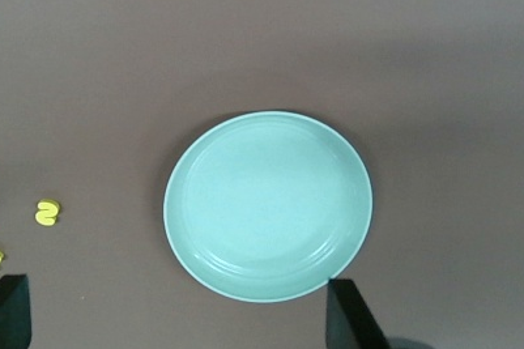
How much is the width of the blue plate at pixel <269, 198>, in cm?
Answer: I'd estimate 19.6 centimeters.
